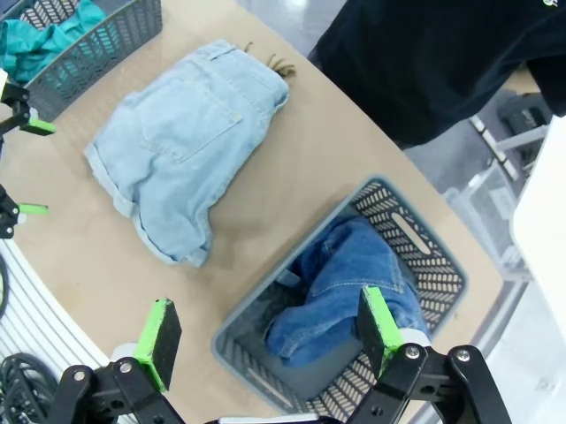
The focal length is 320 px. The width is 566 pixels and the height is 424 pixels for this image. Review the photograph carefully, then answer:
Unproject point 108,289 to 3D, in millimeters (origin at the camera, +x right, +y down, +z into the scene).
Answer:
(-267, 104, 433)

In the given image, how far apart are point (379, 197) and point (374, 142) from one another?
0.488 feet

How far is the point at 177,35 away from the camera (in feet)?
1.62

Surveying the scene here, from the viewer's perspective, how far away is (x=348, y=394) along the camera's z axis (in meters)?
0.41

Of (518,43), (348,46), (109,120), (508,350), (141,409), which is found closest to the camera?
(141,409)

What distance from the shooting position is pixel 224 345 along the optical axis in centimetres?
38.0

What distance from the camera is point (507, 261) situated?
1571 millimetres

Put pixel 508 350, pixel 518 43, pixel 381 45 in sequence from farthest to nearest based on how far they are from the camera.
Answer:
pixel 508 350, pixel 381 45, pixel 518 43

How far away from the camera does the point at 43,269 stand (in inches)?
16.27

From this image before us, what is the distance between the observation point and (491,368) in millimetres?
1391

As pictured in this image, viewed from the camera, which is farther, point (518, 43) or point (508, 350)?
point (508, 350)

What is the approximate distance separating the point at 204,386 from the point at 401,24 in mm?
646

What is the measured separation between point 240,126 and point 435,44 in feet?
1.05

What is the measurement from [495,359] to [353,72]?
1729 mm

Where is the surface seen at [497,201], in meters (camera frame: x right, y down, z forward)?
(1.267, -0.113, 1.603)

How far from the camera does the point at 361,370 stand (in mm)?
443

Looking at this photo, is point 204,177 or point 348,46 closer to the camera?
point 204,177

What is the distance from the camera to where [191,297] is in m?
0.46

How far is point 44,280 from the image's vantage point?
41.2cm

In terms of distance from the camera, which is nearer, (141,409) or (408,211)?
(141,409)

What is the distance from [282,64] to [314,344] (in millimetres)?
422

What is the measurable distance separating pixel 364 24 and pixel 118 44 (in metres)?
0.42

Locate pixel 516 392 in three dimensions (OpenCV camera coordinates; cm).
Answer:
(116.6, 85.7, 112.0)
